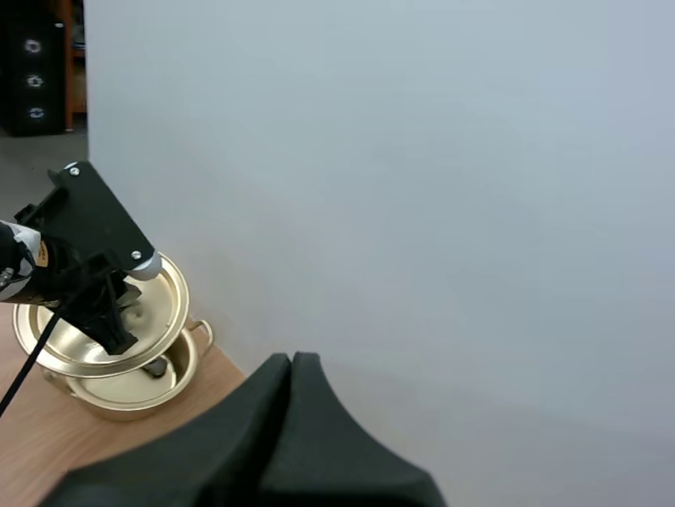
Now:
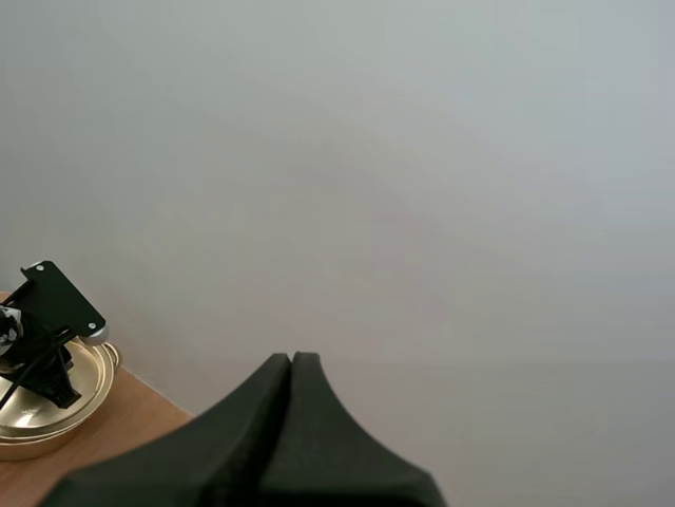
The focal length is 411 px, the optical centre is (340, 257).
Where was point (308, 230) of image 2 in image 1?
[427, 240]
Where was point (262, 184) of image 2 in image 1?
[379, 181]
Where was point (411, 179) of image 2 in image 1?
[573, 195]
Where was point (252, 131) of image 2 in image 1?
[377, 119]
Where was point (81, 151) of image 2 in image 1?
[197, 128]
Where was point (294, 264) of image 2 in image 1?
[404, 276]
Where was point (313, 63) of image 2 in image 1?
[464, 41]
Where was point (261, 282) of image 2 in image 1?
[363, 289]
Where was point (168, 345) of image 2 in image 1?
[257, 335]
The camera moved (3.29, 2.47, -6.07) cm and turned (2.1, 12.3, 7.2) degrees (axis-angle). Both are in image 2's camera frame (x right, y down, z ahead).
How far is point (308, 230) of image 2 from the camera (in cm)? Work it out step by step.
Match in image 1: (427, 240)
Lens distortion: small
Corrected for the turn = (427, 240) rotated by (-2.1, -12.3, -7.2) degrees = (336, 250)
Parallax in x = 336 - 308 = 28 px
Pixels from centre = 336 - 340 = -4 px
Depth = (focal length × move right - pixels from centre × move ahead) / parallax = (411 × 3.29 - (-4) × (-6.07)) / 28 = (1352.19 - 24.28) / 28 = 1327.91 / 28 = 47.4 cm
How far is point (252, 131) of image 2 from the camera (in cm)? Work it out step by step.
Match in image 1: (377, 119)
Lens distortion: small
Corrected for the turn = (377, 119) rotated by (-2.1, -12.3, -7.2) degrees = (272, 137)
Parallax in x = 272 - 252 = 20 px
Pixels from centre = 272 - 340 = -68 px
Depth = (focal length × move right - pixels from centre × move ahead) / parallax = (411 × 3.29 - (-68) × (-6.07)) / 20 = (1352.19 - 412.76) / 20 = 939.43 / 20 = 47.0 cm
